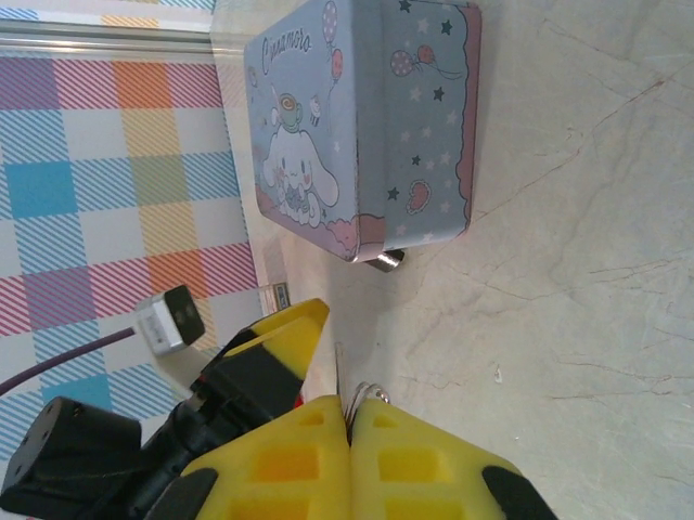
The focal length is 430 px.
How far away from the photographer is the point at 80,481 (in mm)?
266

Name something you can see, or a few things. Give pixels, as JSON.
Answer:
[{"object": "key", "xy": [337, 375]}]

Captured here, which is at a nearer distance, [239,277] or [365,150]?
[365,150]

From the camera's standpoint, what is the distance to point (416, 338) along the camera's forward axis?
1.016 feet

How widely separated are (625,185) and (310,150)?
0.499 ft

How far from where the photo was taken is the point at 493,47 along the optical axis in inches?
8.14

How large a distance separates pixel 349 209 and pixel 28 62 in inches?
29.92

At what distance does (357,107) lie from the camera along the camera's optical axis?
189 mm

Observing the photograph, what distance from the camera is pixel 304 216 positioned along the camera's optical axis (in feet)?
0.873

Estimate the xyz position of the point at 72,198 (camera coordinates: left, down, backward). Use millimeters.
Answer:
(438, -102, -685)

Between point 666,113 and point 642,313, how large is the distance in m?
0.074

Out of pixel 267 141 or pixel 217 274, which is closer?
pixel 267 141

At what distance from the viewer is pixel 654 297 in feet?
0.525

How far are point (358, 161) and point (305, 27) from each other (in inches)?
3.21

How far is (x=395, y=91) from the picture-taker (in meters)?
0.196

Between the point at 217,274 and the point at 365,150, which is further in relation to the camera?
the point at 217,274

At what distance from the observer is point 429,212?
224 millimetres

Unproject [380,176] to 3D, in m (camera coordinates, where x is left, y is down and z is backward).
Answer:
(-0.018, -0.041, -0.204)
